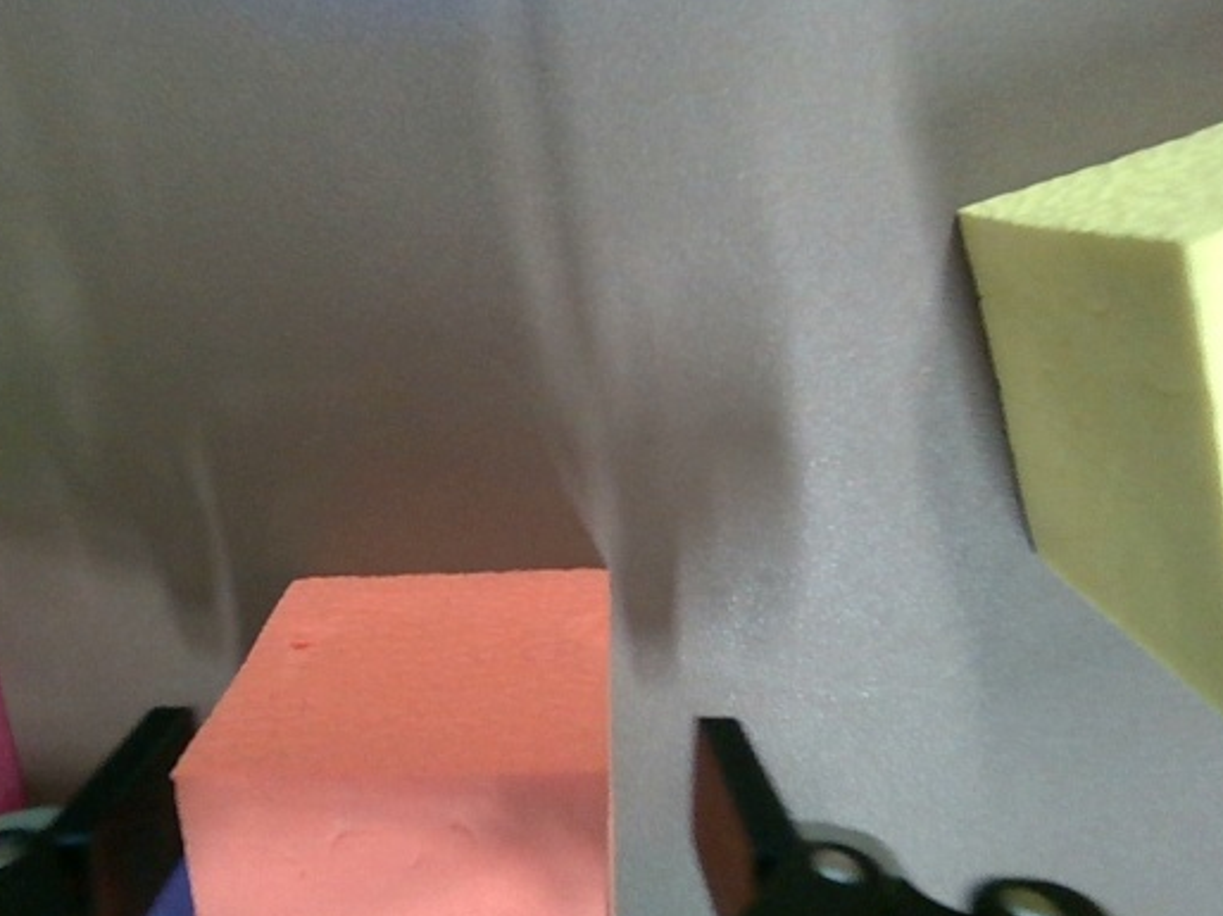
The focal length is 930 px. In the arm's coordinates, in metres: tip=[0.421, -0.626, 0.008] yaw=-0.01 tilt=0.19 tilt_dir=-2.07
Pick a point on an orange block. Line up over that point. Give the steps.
Orange block: pixel (393, 781)
Where the gripper would land: (446, 770)
Gap right in the image ≈ 0.001 m
Gap up in the image ≈ 0.029 m
Image right, in the arm's axes = (cos(yaw), sin(yaw)) = (cos(-0.01), sin(-0.01)) = (1.000, -0.010)
Image up, in the arm's axes = (-sin(yaw), cos(yaw)) = (0.010, 1.000)
Move = gap right * image right + gap up * image up = 0.001 * (1.000, -0.010) + 0.029 * (0.010, 1.000) = (0.001, 0.029) m
Goal = tip + move = (0.421, -0.626) + (0.001, 0.029) = (0.422, -0.597) m
Distance to move = sqrt(0.001^2 + 0.029^2) = 0.029 m
Lined up before moving (within 0.02 m)? 0.029 >= 0.02, so no
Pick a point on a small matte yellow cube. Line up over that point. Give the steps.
Small matte yellow cube: pixel (1119, 267)
Where the gripper would land: (446, 770)
Gap right in the image ≈ 0.084 m
Gap up in the image ≈ 0.091 m
Image right, in the arm's axes = (cos(yaw), sin(yaw)) = (cos(-0.01), sin(-0.01)) = (1.000, -0.010)
Image up, in the arm's axes = (-sin(yaw), cos(yaw)) = (0.010, 1.000)
Move = gap right * image right + gap up * image up = 0.084 * (1.000, -0.010) + 0.091 * (0.010, 1.000) = (0.085, 0.090) m
Goal = tip + move = (0.421, -0.626) + (0.085, 0.090) = (0.506, -0.536) m
Distance to move = sqrt(0.085^2 + 0.090^2) = 0.124 m
Lined up before moving (within 0.02 m)? 0.124 >= 0.02, so no
